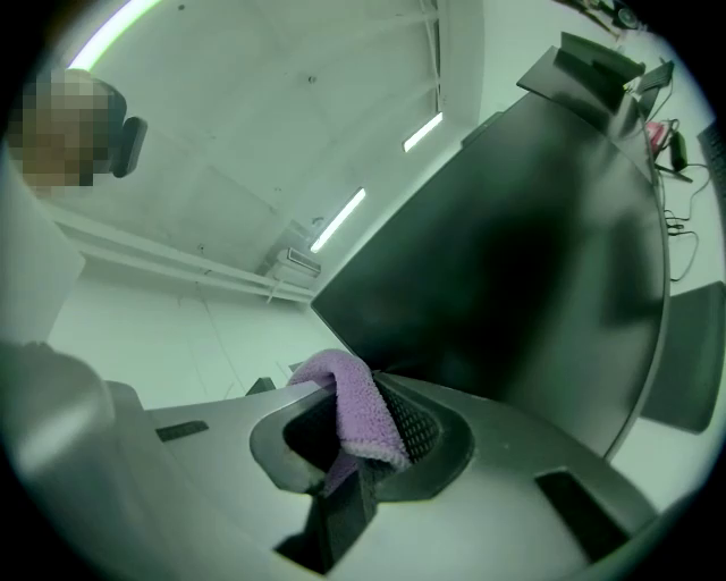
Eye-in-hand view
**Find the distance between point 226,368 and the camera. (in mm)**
1180 millimetres

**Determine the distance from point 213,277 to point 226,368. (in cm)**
100.4 centimetres

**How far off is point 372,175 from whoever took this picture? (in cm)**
329.2 centimetres

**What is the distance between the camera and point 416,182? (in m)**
2.964 metres

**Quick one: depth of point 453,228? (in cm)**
11.5 centimetres

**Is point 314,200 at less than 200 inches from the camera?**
yes

